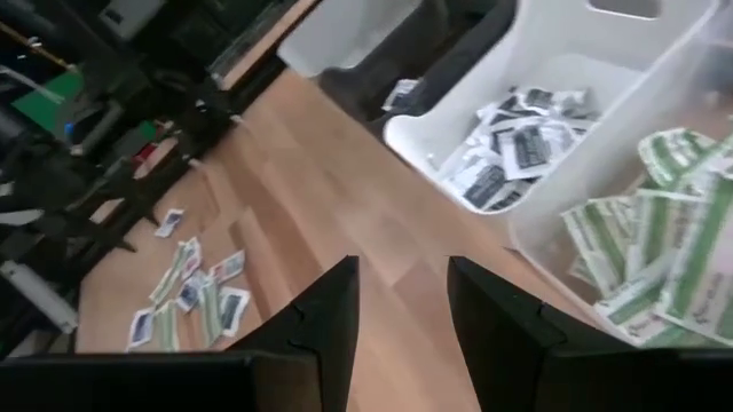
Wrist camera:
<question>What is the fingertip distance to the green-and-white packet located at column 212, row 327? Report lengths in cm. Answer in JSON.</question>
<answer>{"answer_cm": 38.5}</answer>
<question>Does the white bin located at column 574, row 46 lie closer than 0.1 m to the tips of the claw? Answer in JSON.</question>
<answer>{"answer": false}</answer>
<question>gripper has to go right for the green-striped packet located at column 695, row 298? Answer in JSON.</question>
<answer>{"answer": true}</answer>
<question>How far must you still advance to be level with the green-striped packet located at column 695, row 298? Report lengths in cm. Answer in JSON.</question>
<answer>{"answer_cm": 6.2}</answer>
